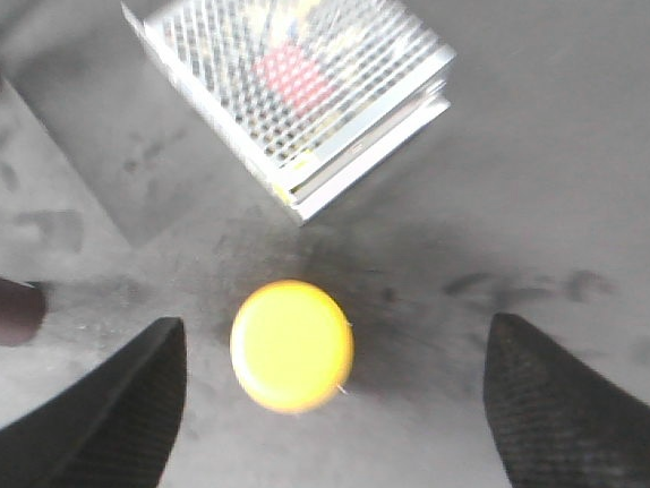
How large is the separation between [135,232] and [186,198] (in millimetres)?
29

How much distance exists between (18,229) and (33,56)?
99mm

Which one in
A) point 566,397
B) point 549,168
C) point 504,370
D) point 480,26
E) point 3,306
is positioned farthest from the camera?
point 480,26

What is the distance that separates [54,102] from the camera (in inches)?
11.70

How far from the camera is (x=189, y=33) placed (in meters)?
0.261

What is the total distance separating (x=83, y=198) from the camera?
0.282m

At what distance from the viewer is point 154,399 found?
0.333 ft

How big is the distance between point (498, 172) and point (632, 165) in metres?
0.067

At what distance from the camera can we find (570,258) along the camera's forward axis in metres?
0.267

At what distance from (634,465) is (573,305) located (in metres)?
0.208

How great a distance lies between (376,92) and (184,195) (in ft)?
0.354

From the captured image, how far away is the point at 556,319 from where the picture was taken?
0.852ft

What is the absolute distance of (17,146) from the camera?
0.955 feet

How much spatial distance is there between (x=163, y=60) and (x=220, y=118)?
0.042m

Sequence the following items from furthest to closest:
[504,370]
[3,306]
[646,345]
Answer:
[646,345]
[3,306]
[504,370]

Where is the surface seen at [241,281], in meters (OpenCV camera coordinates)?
(-0.039, 0.018, 0.269)

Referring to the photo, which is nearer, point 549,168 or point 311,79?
point 311,79

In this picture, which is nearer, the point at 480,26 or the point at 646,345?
the point at 646,345

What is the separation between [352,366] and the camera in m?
0.257

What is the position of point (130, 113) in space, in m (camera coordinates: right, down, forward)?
(-0.102, -0.068, 0.294)

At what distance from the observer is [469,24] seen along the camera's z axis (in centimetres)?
30.2

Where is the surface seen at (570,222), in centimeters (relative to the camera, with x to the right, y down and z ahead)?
(11.9, -1.1, 27.1)

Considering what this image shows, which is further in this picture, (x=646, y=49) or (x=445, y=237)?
(x=646, y=49)
